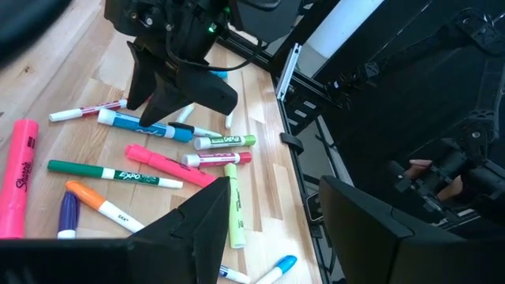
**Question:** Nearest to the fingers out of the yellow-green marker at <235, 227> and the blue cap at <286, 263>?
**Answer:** Between the yellow-green marker at <235, 227> and the blue cap at <286, 263>, the closer to the fingers is the yellow-green marker.

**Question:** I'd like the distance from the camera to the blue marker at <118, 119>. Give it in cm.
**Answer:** Looking through the camera, the blue marker at <118, 119> is about 31.2 cm away.

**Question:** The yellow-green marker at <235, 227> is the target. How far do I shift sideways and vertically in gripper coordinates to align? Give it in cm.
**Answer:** The alignment correction needed for the yellow-green marker at <235, 227> in gripper coordinates is 3.4 cm left and 15.0 cm down.

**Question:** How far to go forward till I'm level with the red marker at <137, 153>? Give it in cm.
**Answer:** In the pointing direction, the distance still to close between the jaws and the red marker at <137, 153> is 18.3 cm.

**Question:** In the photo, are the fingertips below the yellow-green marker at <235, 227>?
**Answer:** No.

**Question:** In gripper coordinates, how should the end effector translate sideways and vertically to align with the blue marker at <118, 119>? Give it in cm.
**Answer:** The in-plane displacement from the gripper axis to the blue marker at <118, 119> amounts to 17.7 cm left and 2.3 cm down.

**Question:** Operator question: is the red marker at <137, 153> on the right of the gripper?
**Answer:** No.

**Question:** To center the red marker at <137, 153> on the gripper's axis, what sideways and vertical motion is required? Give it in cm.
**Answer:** To line the gripper up with the red marker at <137, 153> in its own frame, it should move 14.9 cm left and 5.8 cm down.

